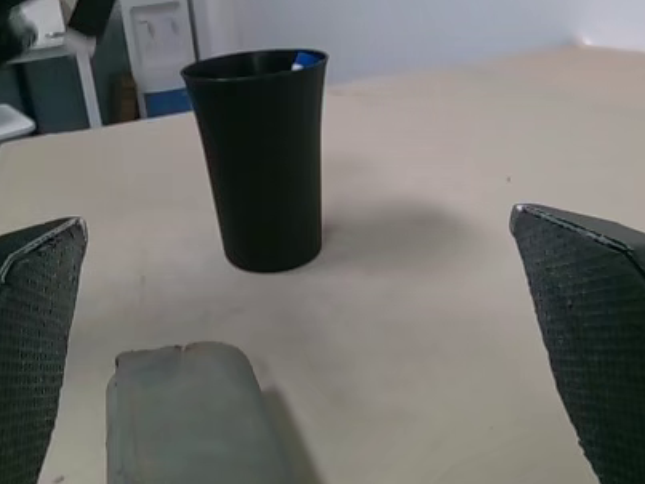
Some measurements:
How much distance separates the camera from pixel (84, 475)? Roughly 242 mm
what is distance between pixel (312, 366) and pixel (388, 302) Roughly 65 mm
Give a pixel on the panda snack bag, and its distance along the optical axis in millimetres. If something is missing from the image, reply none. none
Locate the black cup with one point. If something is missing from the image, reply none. (260, 159)
